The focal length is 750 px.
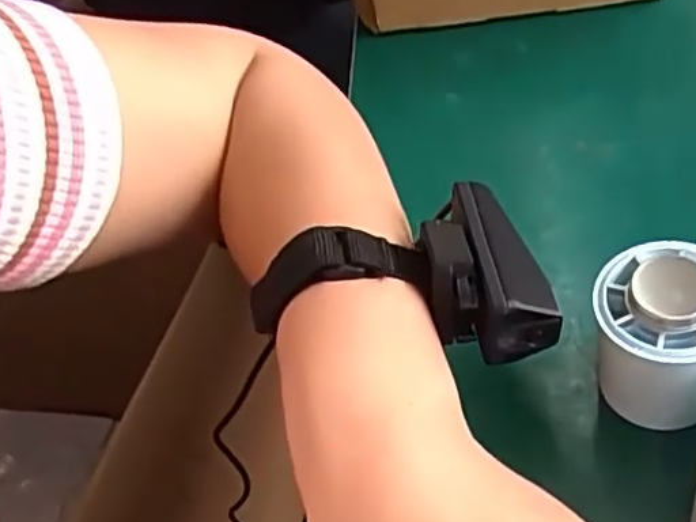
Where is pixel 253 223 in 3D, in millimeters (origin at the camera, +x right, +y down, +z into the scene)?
(-36, -14, 346)

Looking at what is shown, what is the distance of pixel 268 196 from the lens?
1.110 ft

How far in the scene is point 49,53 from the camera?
0.954 ft

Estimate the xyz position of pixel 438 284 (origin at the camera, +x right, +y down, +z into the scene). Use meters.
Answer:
(0.035, 0.009, 0.269)

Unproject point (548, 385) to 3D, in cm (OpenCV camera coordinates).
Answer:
(8.5, 5.2, 30.1)

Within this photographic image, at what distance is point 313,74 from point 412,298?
6.21 inches

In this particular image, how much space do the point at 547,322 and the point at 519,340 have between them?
0.49 inches

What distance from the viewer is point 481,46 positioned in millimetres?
472

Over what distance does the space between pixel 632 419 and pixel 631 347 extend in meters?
0.05

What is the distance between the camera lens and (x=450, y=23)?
0.49 meters

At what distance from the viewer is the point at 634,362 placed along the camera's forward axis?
0.812 feet

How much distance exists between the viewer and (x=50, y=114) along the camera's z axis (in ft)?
0.93

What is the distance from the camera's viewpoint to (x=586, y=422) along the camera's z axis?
0.29m

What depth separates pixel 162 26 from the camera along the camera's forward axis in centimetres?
35.8

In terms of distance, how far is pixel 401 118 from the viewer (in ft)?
1.51
